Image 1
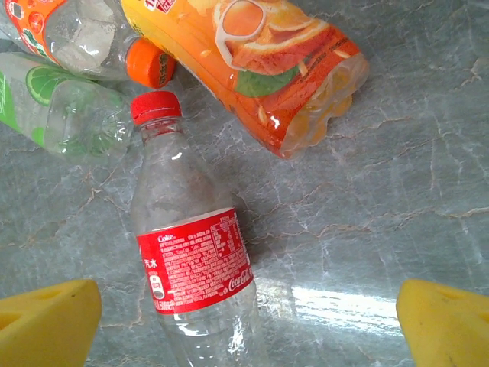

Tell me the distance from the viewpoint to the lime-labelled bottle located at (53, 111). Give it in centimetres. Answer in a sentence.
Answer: I'd estimate 19.5 cm.
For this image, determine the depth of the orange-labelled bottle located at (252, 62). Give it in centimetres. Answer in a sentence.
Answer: It's roughly 12.7 cm from the lens.
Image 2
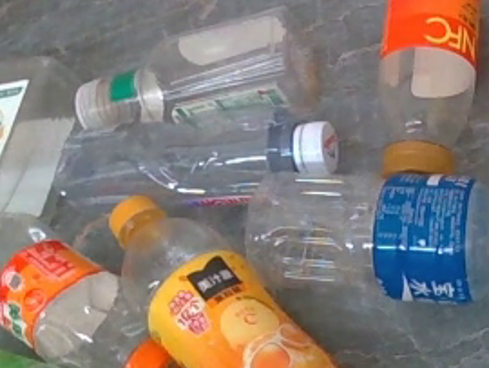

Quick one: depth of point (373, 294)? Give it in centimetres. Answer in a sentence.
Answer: The camera is 39.5 cm from point (373, 294).
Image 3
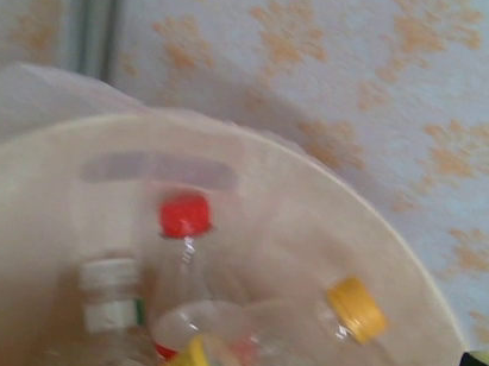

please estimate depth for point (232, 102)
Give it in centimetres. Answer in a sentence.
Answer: Its depth is about 39.2 cm.
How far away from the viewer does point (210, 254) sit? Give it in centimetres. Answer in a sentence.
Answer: It's about 28.6 cm away.
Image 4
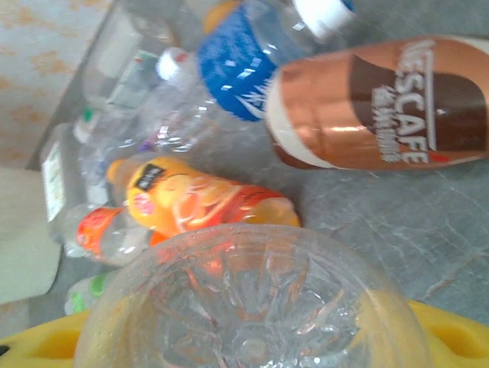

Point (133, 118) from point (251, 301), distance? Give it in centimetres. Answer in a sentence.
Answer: The distance is about 26.9 cm.
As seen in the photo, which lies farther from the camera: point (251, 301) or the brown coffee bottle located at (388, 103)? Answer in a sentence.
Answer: The brown coffee bottle located at (388, 103) is more distant.
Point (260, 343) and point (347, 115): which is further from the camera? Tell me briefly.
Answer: Point (347, 115).
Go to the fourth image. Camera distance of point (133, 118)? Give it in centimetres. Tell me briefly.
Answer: Looks like 31.0 cm.
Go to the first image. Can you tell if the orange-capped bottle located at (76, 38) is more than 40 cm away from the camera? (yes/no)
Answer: no
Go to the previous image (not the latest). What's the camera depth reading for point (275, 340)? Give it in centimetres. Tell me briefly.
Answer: Roughly 23.3 cm from the viewpoint.
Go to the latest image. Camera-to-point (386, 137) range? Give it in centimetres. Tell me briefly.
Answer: 12.9 cm, roughly.
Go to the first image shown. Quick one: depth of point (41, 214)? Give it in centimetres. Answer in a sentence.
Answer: Its depth is about 31.1 cm.
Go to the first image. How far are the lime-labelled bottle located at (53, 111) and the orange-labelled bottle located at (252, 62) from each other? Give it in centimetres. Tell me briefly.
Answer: Estimated: 14.6 cm.
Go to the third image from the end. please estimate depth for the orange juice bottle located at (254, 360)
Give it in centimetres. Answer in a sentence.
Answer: It's 34.3 cm away.
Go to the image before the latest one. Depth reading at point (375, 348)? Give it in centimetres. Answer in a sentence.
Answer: It's 24.9 cm away.
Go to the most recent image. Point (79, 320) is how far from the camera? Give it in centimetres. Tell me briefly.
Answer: Approximately 7.5 cm.
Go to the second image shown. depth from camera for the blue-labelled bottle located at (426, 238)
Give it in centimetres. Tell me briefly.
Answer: Roughly 32.9 cm.
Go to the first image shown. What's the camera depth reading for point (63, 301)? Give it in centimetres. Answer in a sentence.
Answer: I'd say 7.6 cm.
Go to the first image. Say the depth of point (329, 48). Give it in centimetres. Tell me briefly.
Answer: Around 11.9 cm.
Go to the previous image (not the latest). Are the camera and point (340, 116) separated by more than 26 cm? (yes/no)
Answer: yes
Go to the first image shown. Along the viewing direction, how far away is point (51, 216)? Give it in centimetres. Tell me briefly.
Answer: Roughly 30.2 cm from the viewpoint.
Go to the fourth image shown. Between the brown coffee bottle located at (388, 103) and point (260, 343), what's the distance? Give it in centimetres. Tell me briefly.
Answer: Roughly 9.9 cm in a straight line.
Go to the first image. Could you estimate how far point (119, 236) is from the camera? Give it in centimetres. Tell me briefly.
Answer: 26.2 cm.
